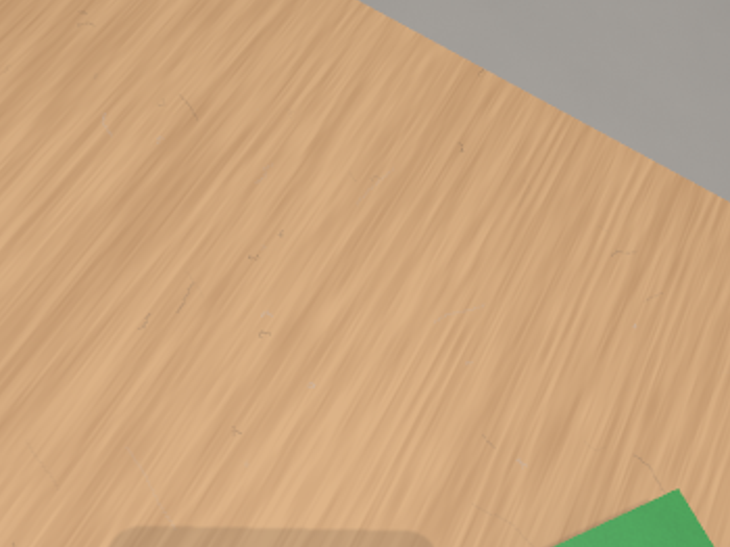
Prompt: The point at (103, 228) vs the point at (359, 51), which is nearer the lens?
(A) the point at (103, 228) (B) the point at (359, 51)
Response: A

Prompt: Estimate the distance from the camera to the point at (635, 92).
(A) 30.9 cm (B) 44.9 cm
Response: A

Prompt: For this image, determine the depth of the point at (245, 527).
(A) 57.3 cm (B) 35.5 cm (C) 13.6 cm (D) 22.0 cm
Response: D

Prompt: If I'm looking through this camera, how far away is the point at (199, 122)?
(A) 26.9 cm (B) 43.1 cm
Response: A

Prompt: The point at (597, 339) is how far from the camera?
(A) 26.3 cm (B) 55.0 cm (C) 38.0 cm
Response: A

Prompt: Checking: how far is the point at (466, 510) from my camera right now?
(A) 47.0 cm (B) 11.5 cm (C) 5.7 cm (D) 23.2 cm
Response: D

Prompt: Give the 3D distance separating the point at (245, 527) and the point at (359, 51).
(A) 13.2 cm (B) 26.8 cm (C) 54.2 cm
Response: A

